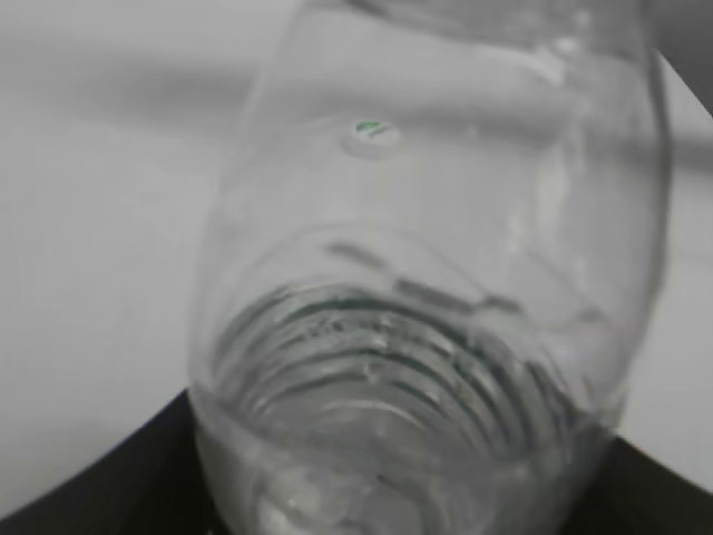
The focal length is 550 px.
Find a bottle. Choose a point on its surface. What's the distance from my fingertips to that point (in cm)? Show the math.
Where the fingertips would meet: pixel (369, 411), depth: about 12.0 cm
Bottle: pixel (435, 250), depth: about 27.8 cm
Ahead = object depth - fingertip depth = 27.8 - 12.0 = 15.8 cm
Right of the fingertips: about 3.7 cm
Down from the fingertips: about -3.5 cm
Straight-line distance = sqrt(ahead^2 + right^2 + down^2) = sqrt(15.8^2 + 3.7^2 + (-3.5)^2) = 16.6 cm
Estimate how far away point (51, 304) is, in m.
0.223
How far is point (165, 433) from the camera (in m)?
0.091
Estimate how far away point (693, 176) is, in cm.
35.8
